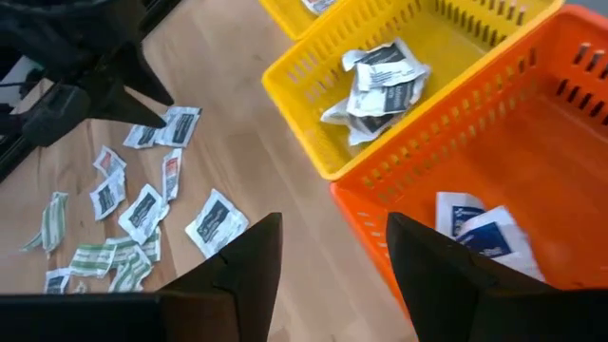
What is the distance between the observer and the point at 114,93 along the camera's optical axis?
27.9cm

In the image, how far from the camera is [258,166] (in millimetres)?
282

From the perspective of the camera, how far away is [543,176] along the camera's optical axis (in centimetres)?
17.7

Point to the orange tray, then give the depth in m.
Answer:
(532,162), 0.181 m

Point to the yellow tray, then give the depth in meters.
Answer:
(314, 104), 0.263 meters

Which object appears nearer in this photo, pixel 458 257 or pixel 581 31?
pixel 458 257

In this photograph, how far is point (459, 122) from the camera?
0.18 metres

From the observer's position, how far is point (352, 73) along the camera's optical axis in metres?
0.26

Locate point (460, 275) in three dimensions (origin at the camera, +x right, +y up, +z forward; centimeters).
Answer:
(3.1, -2.2, 6.3)

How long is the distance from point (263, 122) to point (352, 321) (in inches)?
7.51

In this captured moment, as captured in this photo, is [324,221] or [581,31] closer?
[581,31]

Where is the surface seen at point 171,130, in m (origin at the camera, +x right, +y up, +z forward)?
(-0.164, 0.048, 0.360)

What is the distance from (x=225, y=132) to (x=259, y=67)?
0.08 m

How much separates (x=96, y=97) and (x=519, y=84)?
1.040 ft

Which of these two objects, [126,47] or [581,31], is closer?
[581,31]

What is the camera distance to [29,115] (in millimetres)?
238

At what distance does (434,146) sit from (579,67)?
0.267 feet

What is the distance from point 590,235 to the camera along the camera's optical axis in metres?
0.16

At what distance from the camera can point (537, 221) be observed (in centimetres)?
17.1
